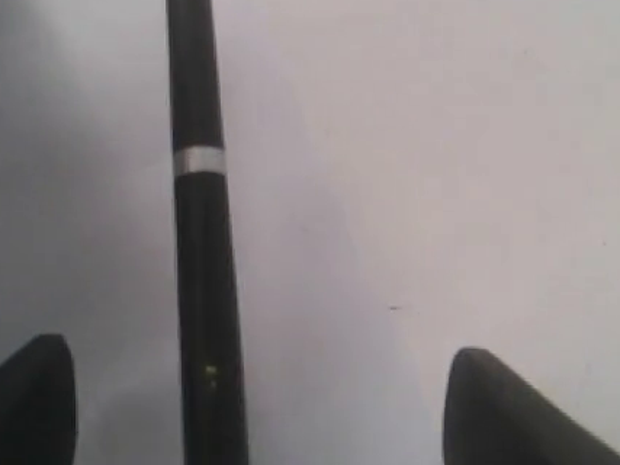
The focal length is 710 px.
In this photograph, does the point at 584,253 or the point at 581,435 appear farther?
the point at 584,253

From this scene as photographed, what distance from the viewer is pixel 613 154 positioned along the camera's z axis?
0.186 meters

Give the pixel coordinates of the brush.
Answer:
(205, 342)

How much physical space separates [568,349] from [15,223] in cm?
12.6

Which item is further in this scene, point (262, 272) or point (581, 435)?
point (262, 272)

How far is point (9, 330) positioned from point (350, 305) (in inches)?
2.86

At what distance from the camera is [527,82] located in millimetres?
191

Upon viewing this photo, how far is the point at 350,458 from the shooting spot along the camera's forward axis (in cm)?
14.7

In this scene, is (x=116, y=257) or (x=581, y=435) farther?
(x=116, y=257)

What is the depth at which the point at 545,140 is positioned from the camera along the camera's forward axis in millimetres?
185

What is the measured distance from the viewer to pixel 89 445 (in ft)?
0.458

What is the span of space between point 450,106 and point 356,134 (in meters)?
0.027

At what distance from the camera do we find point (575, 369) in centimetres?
16.2

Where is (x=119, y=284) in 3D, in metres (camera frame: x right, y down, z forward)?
(-0.041, 0.011, 0.153)

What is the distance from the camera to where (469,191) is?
0.576ft

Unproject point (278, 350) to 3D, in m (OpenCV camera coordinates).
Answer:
(-0.007, 0.025, 0.153)

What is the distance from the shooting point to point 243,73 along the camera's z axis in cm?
17.9

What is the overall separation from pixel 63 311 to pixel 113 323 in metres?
0.011
